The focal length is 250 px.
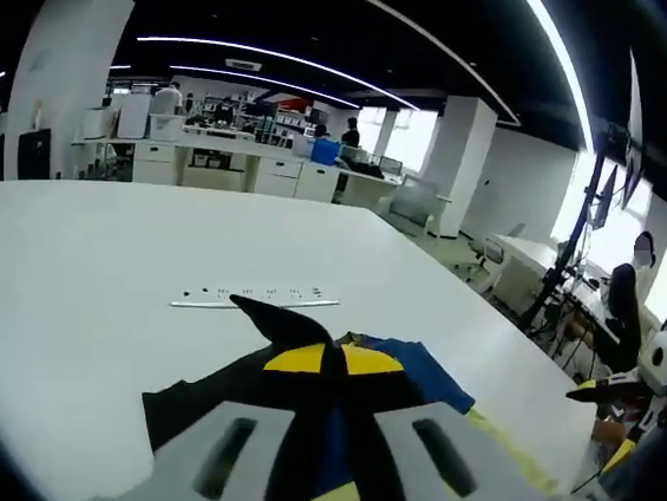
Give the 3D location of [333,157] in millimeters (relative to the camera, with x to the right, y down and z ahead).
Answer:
(2, -948, 2435)

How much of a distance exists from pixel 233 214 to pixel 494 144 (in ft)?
16.973

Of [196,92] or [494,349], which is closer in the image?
[494,349]

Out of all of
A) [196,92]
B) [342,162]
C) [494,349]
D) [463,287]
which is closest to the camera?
[494,349]

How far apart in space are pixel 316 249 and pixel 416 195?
235.8 cm

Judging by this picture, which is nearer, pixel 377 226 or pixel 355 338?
pixel 355 338

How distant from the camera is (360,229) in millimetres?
840

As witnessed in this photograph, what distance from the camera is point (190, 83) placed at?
4479 mm

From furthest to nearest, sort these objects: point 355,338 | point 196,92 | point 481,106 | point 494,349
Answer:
1. point 196,92
2. point 481,106
3. point 494,349
4. point 355,338

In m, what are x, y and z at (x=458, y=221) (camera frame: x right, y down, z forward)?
(2.314, -0.518, 4.178)

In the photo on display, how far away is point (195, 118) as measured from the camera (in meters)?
4.123

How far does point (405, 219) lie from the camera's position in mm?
2651

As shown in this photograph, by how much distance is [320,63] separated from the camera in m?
3.968

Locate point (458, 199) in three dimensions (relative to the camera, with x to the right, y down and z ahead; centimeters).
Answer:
(220.3, -88.5, 392.7)

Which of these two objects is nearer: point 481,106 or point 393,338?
point 393,338

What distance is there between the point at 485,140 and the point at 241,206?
14.801ft

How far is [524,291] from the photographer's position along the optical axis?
208.1cm

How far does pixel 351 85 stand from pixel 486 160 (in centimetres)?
380.7

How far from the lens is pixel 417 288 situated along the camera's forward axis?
0.568 metres

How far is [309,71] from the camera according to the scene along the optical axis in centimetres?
495.6

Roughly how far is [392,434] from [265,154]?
236.7cm

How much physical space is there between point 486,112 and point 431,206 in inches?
102.60

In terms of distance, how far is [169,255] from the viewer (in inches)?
16.01
